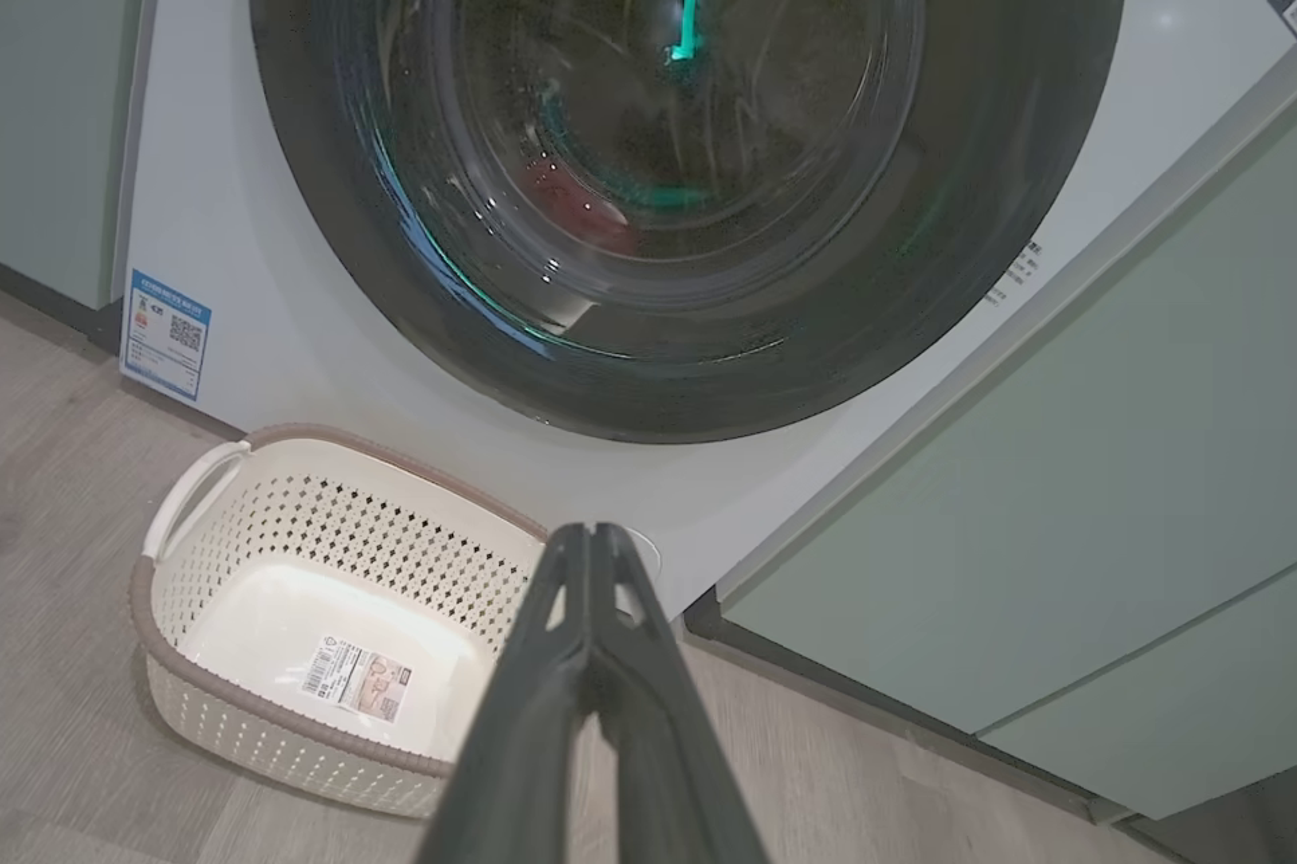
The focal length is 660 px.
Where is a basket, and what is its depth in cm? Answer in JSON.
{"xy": [334, 568], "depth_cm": 59.7}
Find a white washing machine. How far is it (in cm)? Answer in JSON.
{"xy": [620, 246], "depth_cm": 48.9}
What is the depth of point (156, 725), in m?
0.46
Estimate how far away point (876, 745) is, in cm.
86.0
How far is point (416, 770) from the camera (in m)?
0.39
